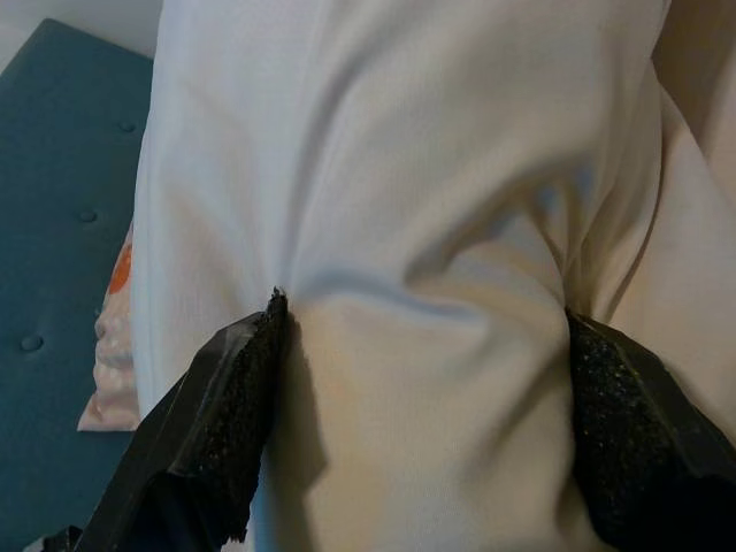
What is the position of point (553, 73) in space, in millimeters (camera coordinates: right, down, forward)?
(37, -38, 91)

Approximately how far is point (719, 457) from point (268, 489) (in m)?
0.075

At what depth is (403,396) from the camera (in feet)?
0.274

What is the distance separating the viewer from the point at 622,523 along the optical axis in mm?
75

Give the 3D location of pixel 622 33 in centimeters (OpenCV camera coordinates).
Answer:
(5.1, -4.7, 9.3)

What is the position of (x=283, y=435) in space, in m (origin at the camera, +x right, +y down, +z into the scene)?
(-0.017, 0.033, 0.093)

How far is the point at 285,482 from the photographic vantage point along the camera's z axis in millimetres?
89

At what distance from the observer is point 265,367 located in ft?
0.303

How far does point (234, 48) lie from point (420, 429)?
0.109 metres

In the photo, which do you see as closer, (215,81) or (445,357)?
(445,357)

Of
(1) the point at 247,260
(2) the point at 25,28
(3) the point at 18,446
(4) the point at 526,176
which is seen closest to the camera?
(4) the point at 526,176

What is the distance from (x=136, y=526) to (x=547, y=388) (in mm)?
69

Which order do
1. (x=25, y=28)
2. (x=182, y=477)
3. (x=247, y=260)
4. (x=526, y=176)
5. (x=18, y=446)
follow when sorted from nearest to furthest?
(x=182, y=477)
(x=526, y=176)
(x=247, y=260)
(x=18, y=446)
(x=25, y=28)

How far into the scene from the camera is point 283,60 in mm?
110

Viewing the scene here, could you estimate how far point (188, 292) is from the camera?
0.123m

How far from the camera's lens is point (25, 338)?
593 mm

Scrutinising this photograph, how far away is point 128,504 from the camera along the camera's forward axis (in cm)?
6.1

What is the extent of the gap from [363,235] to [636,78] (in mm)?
68

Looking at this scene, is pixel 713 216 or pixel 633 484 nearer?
pixel 633 484

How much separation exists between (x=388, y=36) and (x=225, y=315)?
0.249 ft

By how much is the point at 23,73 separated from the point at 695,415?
1.077m

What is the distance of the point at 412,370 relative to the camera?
85mm

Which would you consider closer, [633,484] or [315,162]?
[633,484]
